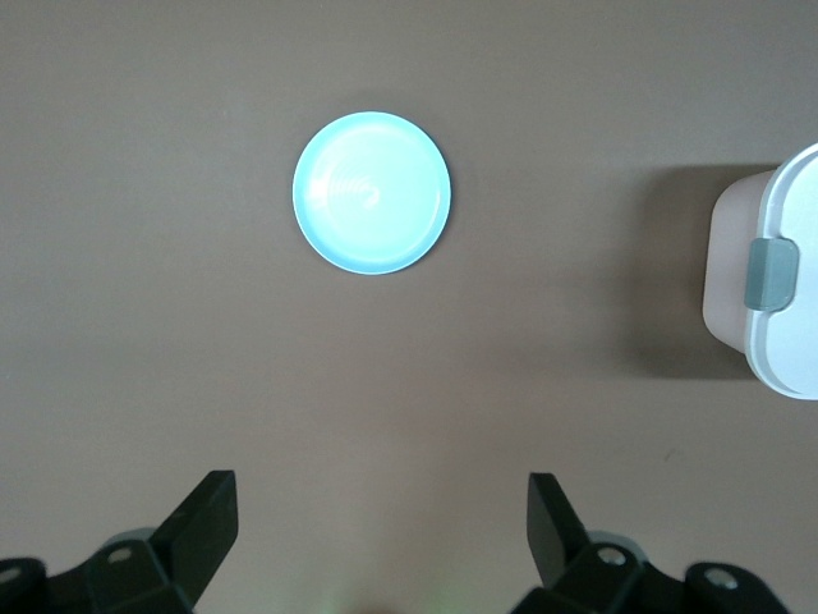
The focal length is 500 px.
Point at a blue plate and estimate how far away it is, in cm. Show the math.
Pixel: (371, 184)
Endpoints: (371, 111), (371, 274)
Size in the image = 274 - 111 = 163 px
True size ≈ 18.6 cm
Depth = focal length · true size / size in the image = 500 · 18.6 / 163 = 57.1 cm
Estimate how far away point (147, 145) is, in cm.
59.5
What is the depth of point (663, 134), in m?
0.567
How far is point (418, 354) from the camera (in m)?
0.629
